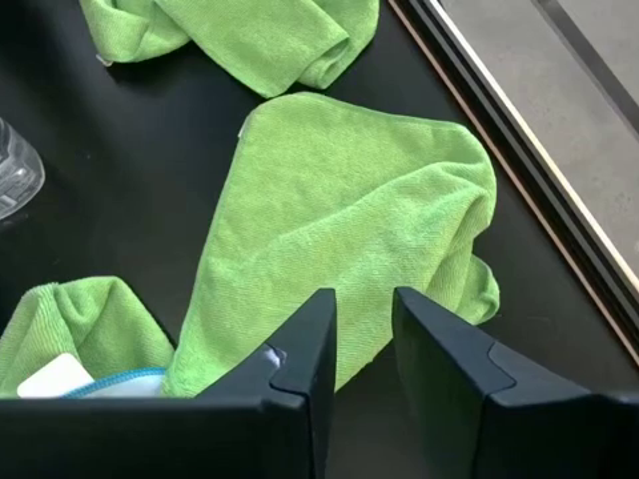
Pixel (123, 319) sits 12.5 in from the camera.
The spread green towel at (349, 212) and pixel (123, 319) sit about 7.3 in from each other.
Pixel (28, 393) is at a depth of 10.5 in.
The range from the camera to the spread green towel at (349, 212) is 13.2 in.
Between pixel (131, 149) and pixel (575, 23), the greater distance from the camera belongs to pixel (575, 23).
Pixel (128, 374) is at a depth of 11.1 in.
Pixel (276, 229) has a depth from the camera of 13.7 in.
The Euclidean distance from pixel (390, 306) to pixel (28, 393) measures 9.2 in.
